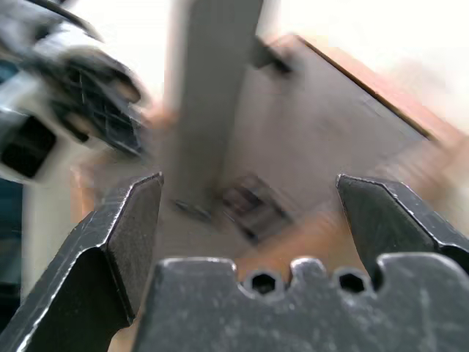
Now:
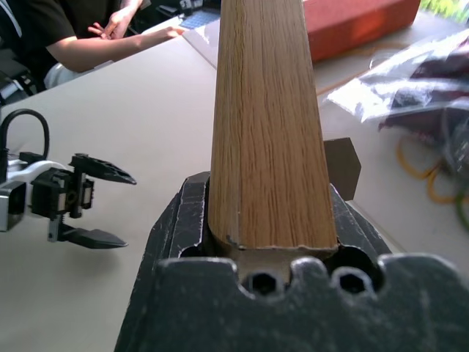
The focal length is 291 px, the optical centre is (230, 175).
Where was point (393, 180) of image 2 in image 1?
out of view
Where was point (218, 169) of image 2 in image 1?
moved
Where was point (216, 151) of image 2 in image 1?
moved
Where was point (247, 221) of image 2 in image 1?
moved
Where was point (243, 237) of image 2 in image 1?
moved
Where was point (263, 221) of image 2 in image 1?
moved
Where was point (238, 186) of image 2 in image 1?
moved
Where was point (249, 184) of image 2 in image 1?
moved
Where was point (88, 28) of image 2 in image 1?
out of view
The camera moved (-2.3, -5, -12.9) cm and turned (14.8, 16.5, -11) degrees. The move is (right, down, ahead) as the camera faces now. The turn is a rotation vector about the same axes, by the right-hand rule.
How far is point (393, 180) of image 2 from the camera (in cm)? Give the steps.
Match in image 1: out of view, so can't triangulate
Depth by eye ≈ 32.9 cm
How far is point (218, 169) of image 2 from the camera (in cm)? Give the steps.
Match in image 1: it moved, so can't triangulate
Depth by eye ≈ 7.0 cm
